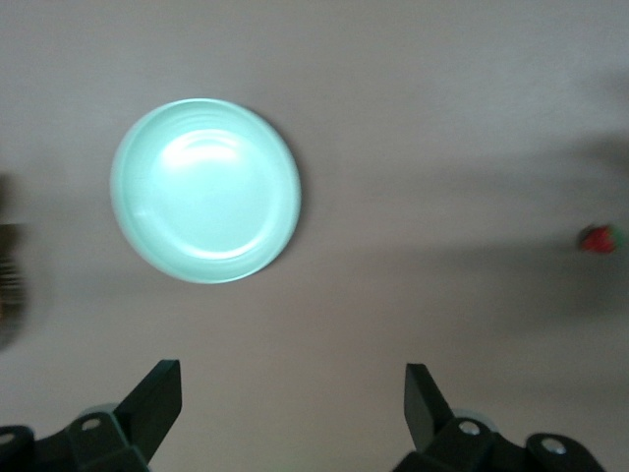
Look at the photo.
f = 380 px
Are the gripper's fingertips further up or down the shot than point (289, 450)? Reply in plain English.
In the shot, the gripper's fingertips appear further up.
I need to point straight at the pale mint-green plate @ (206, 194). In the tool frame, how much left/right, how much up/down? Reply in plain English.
It's 114 millimeters left and 90 millimeters up in the gripper's frame.
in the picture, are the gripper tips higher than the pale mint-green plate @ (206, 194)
No.
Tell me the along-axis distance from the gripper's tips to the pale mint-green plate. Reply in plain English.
Looks like 272 millimeters.
